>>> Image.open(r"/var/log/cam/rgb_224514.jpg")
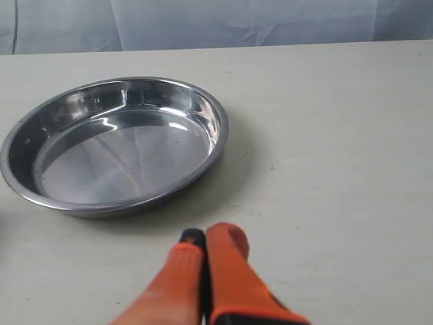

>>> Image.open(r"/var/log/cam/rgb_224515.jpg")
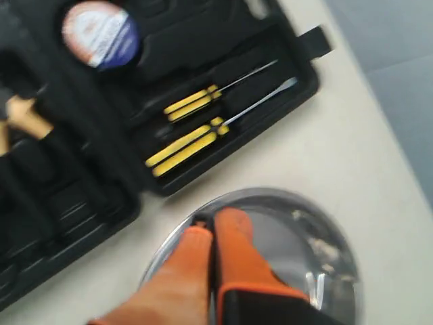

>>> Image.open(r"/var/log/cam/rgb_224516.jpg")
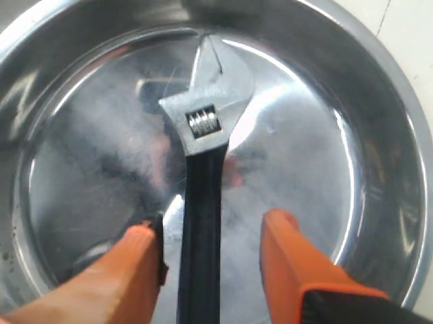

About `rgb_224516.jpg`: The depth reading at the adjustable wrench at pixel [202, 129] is eighteen centimetres.
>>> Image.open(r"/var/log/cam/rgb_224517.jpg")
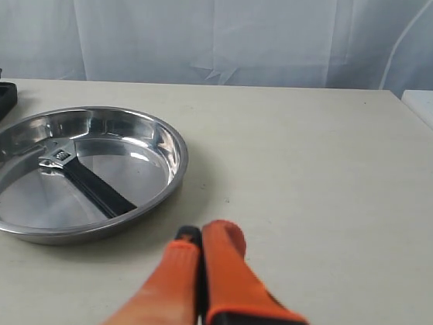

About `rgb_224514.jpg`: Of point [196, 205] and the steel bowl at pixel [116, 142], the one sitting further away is the steel bowl at pixel [116, 142].
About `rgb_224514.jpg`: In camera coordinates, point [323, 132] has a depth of forty-four centimetres.
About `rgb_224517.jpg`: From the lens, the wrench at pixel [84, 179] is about forty-two centimetres away.
